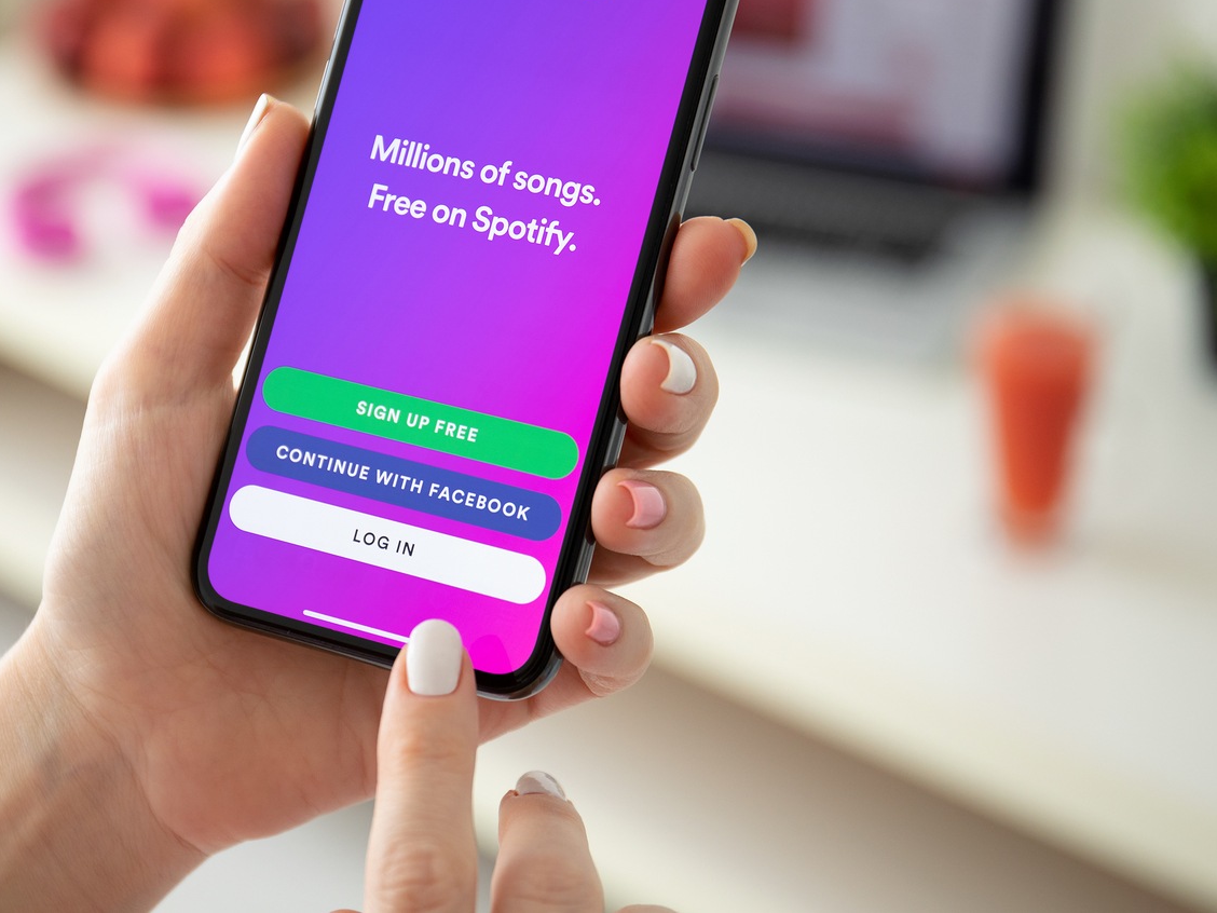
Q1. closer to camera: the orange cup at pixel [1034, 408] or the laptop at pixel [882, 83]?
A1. the orange cup

